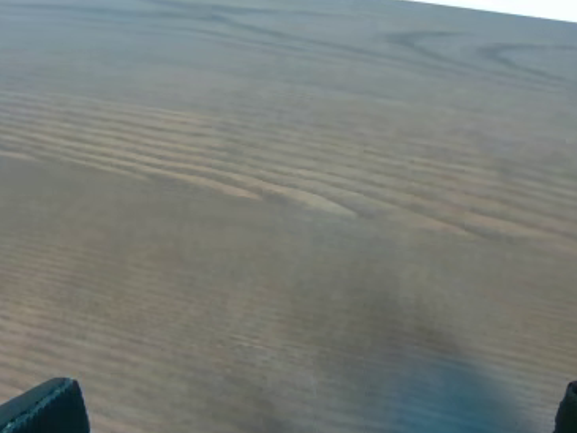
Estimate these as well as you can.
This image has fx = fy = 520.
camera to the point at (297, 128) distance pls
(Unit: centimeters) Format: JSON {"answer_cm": 38.6}
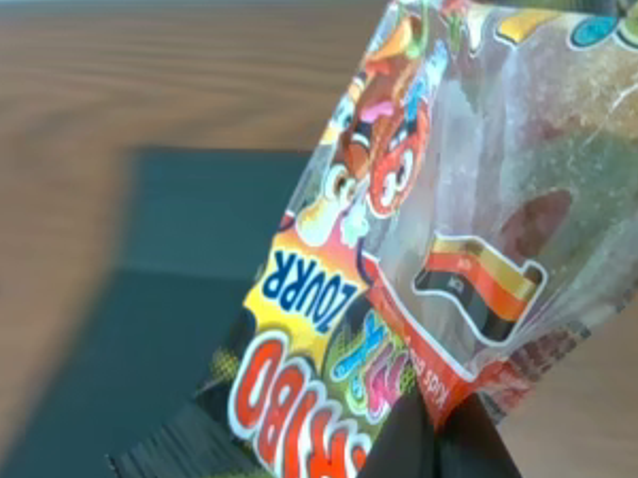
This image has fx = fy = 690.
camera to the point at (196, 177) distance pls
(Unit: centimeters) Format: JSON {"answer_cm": 45.6}
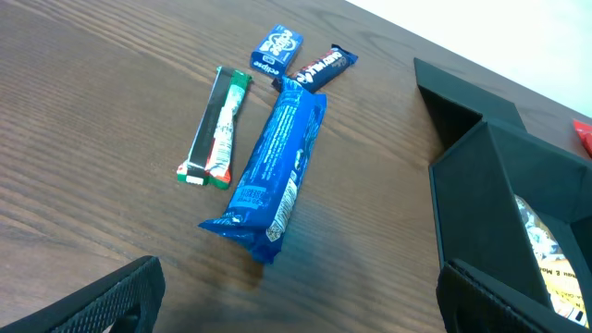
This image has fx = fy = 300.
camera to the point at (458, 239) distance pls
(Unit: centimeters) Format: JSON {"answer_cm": 25.6}
